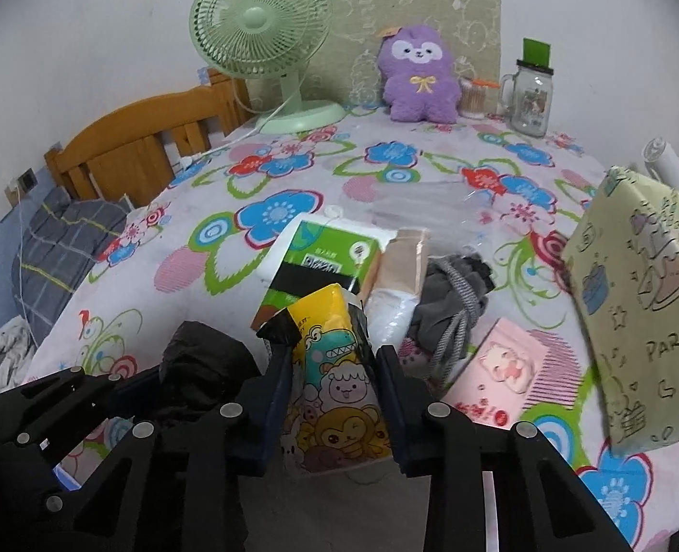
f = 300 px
The purple plush toy @ [421, 77] vs the pink pig pack @ [505, 373]: how much deeper into the scene is the first? The purple plush toy @ [421, 77] is farther by 26.7 centimeters.
Camera distance of the beige packet @ [401, 262]? 14.9 centimeters.
distance camera the grey drawstring pouch @ [452, 301] I'd estimate 15.1 centimeters.
How far does the camera sit from the green desk fan @ [265, 36]? It's 30.9 centimeters away.
Out of the green tissue pack @ [322, 262] and the yellow cartoon tissue pack @ [337, 382], which one is the farther away? Looks like the green tissue pack.
How much farther into the scene does the spot at [290, 90] lie than the spot at [263, 521]? Approximately 35.4 centimeters.
